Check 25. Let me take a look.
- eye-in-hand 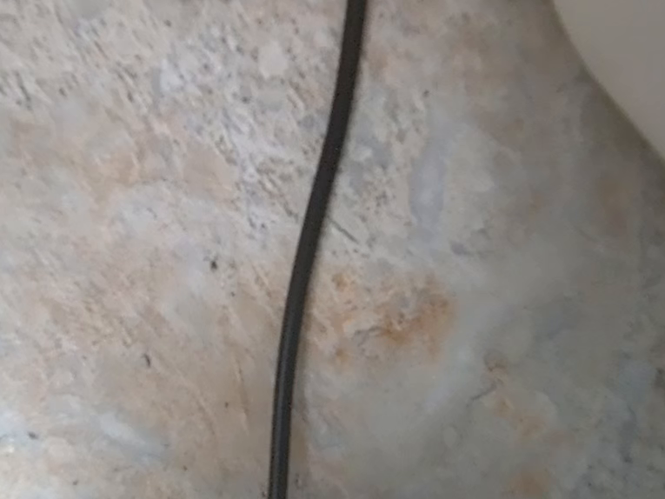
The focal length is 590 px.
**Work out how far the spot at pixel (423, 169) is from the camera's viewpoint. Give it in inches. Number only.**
3.9

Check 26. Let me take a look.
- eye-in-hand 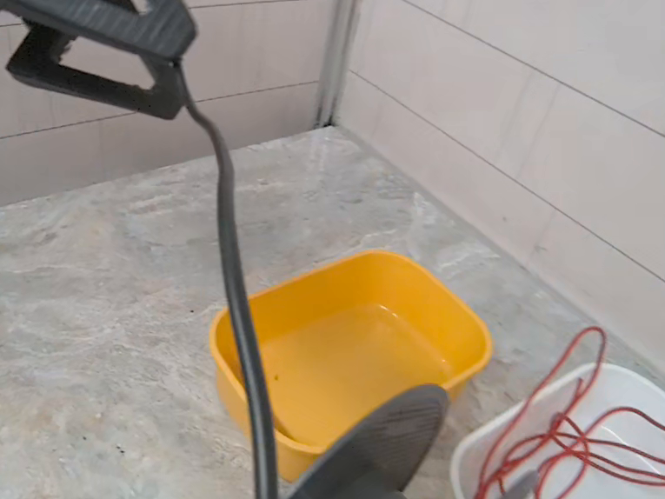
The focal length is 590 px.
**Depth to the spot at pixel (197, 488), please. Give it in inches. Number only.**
17.5

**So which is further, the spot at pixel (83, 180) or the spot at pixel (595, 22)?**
spot at pixel (83, 180)

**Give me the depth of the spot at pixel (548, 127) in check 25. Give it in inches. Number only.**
4.1

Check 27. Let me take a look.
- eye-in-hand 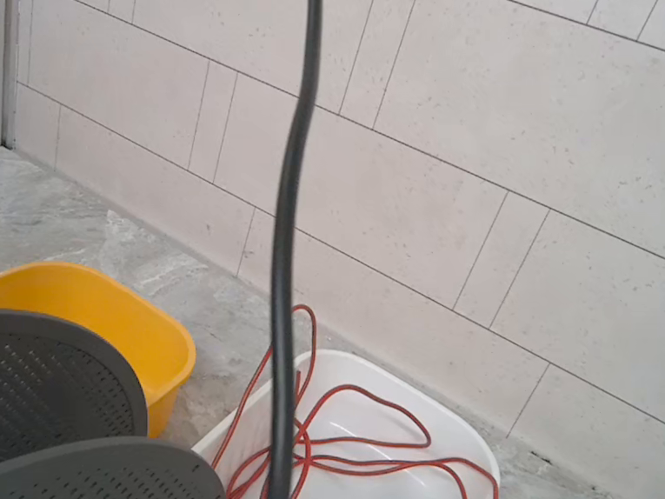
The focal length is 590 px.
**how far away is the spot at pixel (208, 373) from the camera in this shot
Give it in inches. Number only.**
19.6

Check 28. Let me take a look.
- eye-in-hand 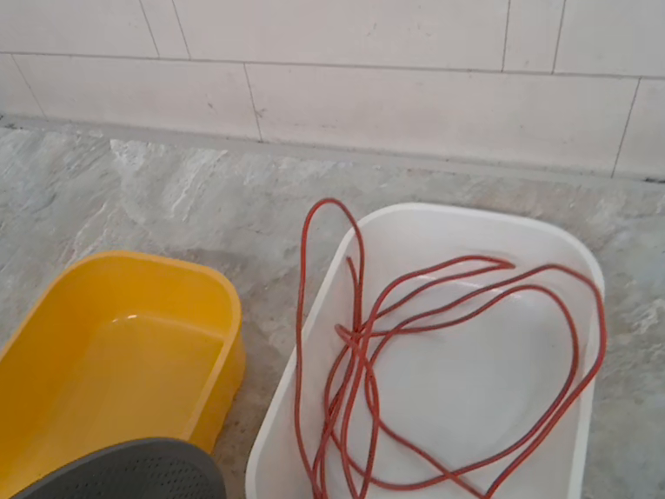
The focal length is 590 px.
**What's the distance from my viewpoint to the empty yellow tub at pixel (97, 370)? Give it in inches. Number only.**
17.3

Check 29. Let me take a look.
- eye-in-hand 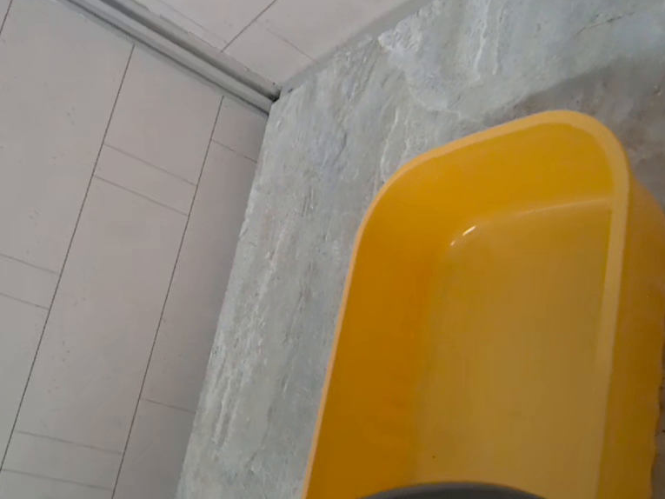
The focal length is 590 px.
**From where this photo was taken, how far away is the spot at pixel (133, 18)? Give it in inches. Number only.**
25.7

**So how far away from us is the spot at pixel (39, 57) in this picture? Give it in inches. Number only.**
24.1

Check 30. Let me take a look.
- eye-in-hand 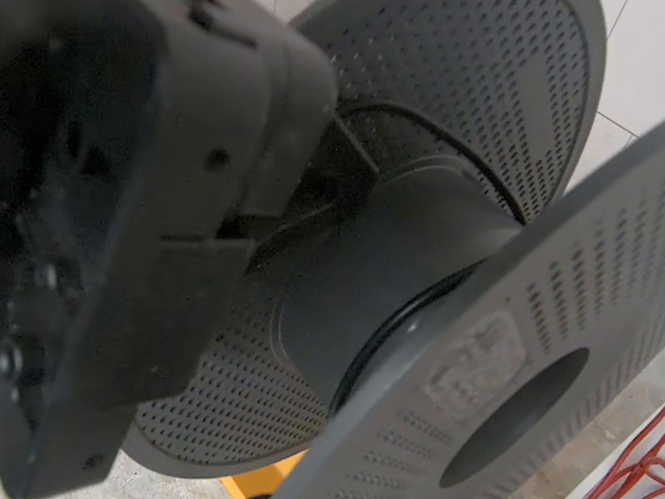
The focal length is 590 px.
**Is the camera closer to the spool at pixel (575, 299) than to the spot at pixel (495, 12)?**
yes

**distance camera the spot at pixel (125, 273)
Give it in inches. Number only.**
2.4

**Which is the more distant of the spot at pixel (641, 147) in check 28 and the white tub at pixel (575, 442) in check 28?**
spot at pixel (641, 147) in check 28

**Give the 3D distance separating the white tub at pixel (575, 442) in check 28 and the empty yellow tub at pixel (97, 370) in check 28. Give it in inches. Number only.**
13.2

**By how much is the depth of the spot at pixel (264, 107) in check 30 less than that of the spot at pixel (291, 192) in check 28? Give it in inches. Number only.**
19.0

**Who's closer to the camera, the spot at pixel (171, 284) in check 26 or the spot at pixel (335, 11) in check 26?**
spot at pixel (171, 284) in check 26

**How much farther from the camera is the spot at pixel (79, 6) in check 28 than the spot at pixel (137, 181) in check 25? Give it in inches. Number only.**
19.4

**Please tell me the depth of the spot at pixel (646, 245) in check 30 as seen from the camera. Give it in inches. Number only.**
4.8

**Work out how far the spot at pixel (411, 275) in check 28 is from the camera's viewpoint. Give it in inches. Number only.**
17.8

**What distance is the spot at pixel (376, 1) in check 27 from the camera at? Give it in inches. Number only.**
21.6

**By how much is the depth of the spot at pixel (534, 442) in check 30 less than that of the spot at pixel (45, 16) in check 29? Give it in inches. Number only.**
16.6

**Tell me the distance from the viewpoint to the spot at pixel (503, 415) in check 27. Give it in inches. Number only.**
23.4

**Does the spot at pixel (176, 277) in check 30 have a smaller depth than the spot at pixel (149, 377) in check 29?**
yes

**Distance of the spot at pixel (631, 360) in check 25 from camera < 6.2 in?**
yes

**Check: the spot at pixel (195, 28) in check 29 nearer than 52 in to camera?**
yes

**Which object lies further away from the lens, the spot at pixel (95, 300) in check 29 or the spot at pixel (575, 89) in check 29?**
spot at pixel (95, 300) in check 29

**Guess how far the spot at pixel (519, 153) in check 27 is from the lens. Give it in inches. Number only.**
21.0

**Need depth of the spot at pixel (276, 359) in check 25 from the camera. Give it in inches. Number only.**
3.8

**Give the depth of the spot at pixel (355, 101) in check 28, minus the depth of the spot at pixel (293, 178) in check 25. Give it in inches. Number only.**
18.4

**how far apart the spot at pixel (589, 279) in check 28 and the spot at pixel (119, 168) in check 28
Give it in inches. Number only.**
18.1

